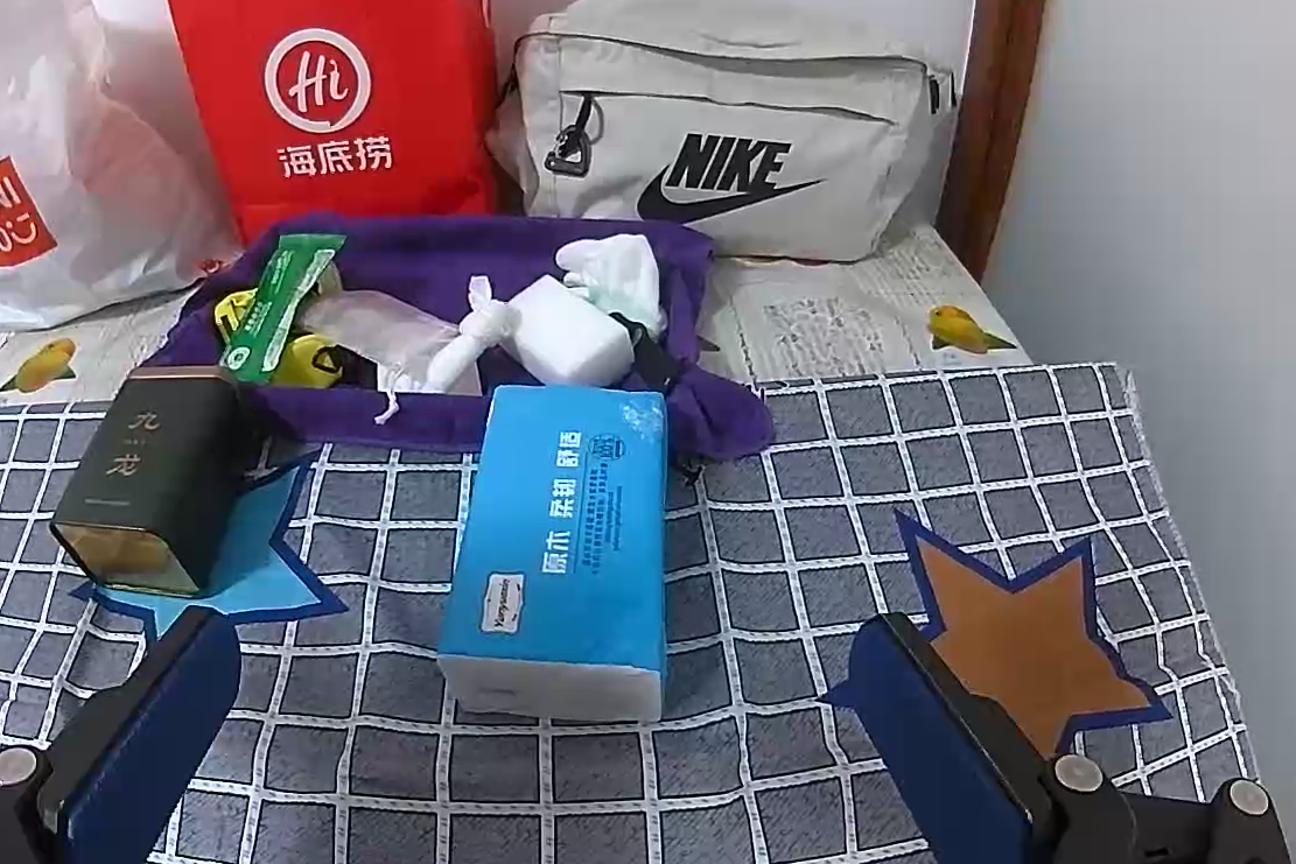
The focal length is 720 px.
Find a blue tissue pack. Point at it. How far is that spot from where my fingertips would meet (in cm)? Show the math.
Where the fingertips would meet: at (551, 606), depth ~ 12.9 cm
Blue tissue pack: at (561, 543), depth ~ 29.6 cm
Forward = object depth - fingertip depth = 29.6 - 12.9 = 16.7 cm
Right of the fingertips ~ 0.6 cm
Down from the fingertips ~ 2.0 cm
Total distance = sqrt(forward**2 + right**2 + down**2) = sqrt(16.7**2 + 0.6**2 + 2.0**2) = 16.8 cm
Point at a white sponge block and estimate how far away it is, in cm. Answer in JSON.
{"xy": [573, 334], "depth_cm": 42.1}
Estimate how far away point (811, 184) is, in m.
0.510
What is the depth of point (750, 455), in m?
0.399
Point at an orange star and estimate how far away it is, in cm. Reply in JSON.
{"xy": [1016, 631], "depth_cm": 29.9}
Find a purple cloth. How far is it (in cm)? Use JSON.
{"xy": [415, 421], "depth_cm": 40.5}
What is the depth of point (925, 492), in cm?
37.1
